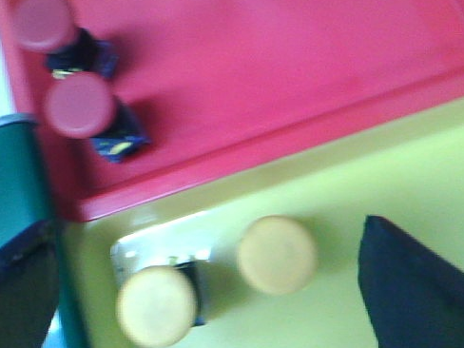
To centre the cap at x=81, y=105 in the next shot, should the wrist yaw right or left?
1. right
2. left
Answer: 2. left
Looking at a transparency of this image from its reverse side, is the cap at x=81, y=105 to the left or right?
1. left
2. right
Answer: 2. right
